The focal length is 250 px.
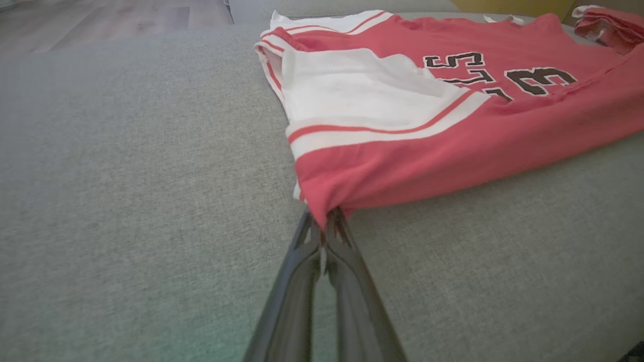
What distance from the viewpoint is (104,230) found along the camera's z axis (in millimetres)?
110

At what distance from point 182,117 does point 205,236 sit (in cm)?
9.7

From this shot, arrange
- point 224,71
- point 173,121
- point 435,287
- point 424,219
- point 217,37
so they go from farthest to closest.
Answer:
point 217,37 → point 224,71 → point 173,121 → point 424,219 → point 435,287

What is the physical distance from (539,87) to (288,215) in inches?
9.19

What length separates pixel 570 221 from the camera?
12.4cm

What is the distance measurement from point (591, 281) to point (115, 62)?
383 millimetres

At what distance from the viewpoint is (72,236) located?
4.22 inches

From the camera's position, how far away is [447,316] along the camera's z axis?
0.308 ft

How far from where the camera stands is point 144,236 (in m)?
0.109

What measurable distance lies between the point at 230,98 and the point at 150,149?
0.215 feet

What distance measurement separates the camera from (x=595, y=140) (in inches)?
6.38

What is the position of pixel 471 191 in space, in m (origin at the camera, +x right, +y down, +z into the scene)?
(0.083, 0.000, 0.135)

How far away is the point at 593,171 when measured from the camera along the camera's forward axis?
0.148 metres

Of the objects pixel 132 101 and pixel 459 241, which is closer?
pixel 459 241

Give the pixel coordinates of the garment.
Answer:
(382,166)

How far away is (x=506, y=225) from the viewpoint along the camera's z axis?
12.1cm

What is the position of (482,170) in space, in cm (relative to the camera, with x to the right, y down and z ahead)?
(8.8, -1.2, 13.4)
